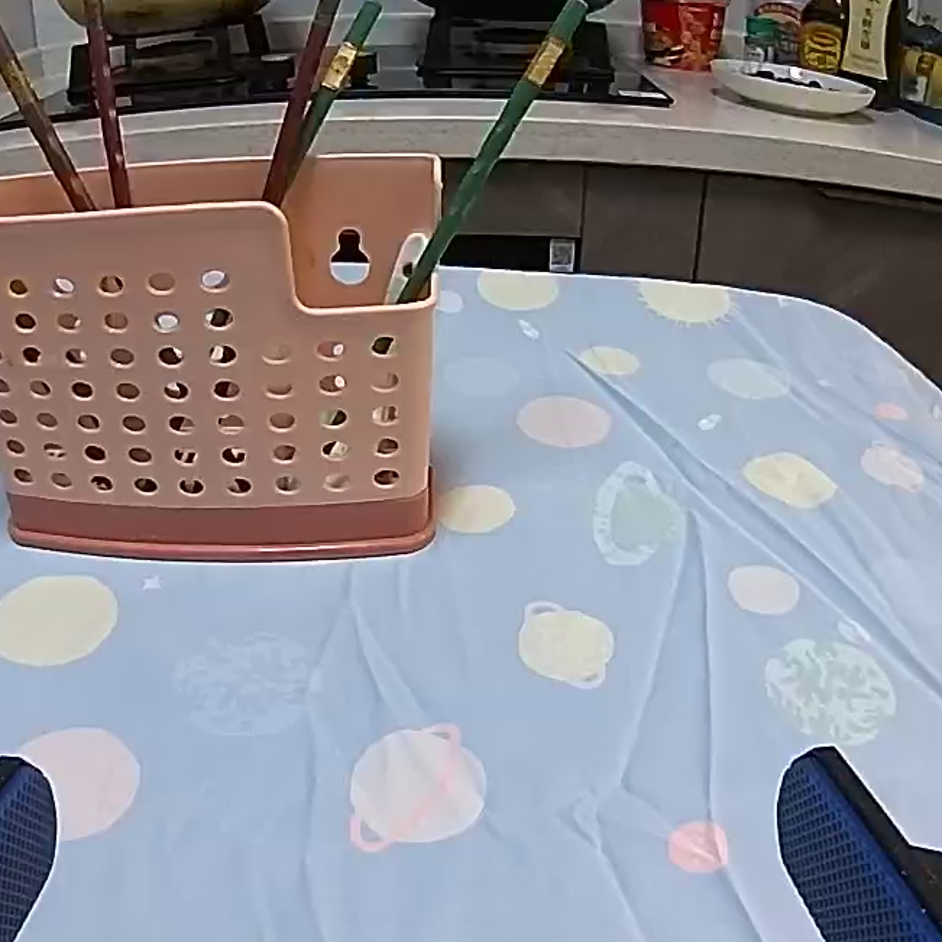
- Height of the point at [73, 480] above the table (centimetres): 3.2
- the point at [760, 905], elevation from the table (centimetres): 0.0
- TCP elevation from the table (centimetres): 12.1
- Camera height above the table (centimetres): 22.8
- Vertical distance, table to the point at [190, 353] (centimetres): 8.9
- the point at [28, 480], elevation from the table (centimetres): 2.8
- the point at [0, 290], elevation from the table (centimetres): 11.5
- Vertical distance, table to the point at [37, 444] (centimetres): 4.8
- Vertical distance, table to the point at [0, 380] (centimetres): 7.7
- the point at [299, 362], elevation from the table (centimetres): 8.4
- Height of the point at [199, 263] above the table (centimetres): 12.3
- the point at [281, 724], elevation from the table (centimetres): 0.0
